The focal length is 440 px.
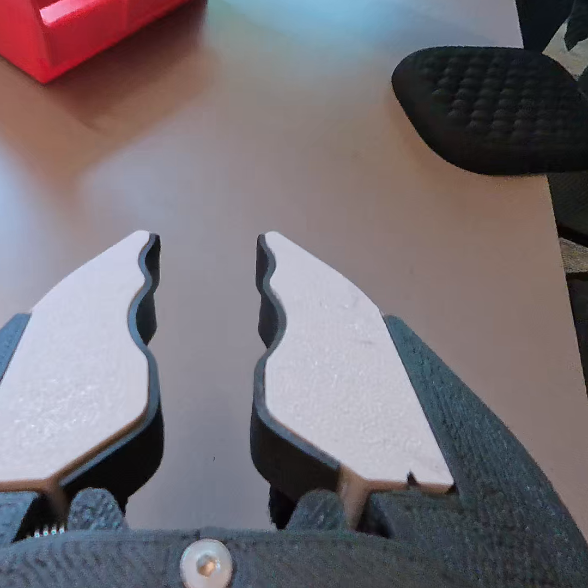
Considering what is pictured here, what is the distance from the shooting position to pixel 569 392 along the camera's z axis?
0.939 feet

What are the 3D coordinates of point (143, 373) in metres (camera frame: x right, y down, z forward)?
(-0.028, 0.014, 0.076)

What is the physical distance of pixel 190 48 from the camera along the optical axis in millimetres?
312

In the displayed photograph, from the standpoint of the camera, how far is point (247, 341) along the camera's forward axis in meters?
0.227

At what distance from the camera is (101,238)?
22.0 centimetres

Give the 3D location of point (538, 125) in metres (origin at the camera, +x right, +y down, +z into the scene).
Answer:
(0.176, -0.130, 0.369)

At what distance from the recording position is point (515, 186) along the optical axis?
0.360 metres

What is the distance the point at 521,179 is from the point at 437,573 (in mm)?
364

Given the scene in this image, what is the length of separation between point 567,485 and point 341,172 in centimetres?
21.0

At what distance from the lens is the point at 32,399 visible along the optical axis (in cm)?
6.8

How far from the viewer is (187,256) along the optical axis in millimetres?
235

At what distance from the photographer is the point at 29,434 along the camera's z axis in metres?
0.063

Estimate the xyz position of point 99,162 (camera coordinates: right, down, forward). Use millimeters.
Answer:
(-119, -79, 240)

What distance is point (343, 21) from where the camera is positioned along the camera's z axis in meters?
0.392
